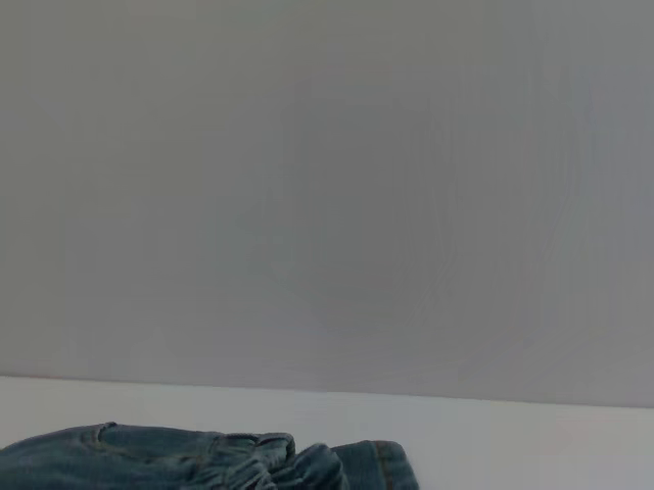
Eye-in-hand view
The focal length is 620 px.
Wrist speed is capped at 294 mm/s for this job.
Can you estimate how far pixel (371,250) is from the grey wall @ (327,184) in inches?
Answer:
2.4 in
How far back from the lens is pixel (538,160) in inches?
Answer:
15.8 in
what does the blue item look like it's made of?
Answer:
It looks like denim fabric.
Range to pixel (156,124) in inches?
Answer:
19.7 in
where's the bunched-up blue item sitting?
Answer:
on the white surface
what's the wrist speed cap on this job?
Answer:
The wrist speed cap is 294 mm/s.
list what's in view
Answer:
A crumpled blue denim garment, a white surface and a plain grey wall.
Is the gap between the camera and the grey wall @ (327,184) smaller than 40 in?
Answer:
yes
